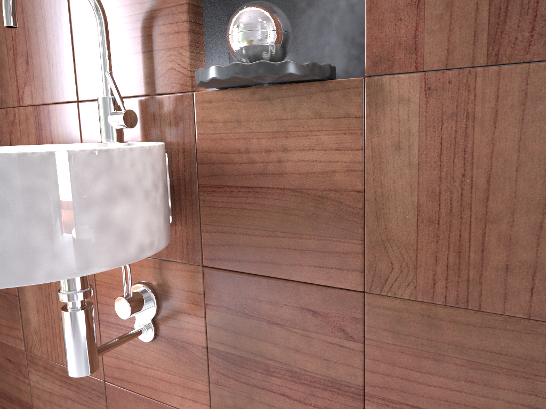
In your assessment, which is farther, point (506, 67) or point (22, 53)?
point (22, 53)

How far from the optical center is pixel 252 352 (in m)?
0.85

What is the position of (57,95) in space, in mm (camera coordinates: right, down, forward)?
(-468, -238, 1026)

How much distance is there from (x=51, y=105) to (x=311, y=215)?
67 centimetres

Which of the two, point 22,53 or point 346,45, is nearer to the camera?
point 346,45

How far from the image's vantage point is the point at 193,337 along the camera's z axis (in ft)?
3.03

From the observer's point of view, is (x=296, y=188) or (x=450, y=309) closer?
(x=450, y=309)

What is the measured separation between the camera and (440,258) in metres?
0.65

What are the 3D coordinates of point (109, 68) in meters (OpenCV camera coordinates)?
(-0.30, -0.25, 0.86)

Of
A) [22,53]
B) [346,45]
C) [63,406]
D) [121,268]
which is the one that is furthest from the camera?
[63,406]

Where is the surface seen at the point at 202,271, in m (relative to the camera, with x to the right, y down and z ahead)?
(-0.13, 0.13, 0.88)

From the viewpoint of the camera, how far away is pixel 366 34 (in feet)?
2.15

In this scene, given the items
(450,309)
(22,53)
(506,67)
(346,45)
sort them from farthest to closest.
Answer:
1. (22,53)
2. (346,45)
3. (450,309)
4. (506,67)

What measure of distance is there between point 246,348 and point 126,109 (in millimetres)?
480

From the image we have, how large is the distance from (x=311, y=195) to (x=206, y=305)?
31cm

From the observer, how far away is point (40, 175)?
0.58 meters

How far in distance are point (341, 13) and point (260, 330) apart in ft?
1.84

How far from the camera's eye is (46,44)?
40.1 inches

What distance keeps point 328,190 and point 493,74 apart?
0.89 ft

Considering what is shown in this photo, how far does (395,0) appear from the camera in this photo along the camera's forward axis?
0.63 metres

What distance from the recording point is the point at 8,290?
1254 mm

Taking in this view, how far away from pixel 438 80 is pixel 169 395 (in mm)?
798

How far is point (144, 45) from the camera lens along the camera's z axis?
87cm
